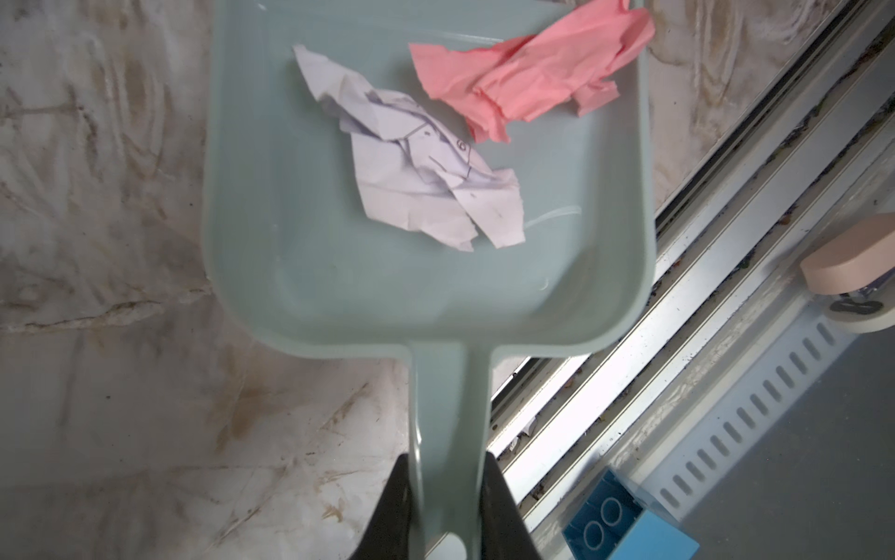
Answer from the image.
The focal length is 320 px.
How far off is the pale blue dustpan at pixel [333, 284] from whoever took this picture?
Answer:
About 102 mm.
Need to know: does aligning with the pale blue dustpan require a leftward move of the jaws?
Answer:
Yes.
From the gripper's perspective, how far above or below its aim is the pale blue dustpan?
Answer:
45 mm up.
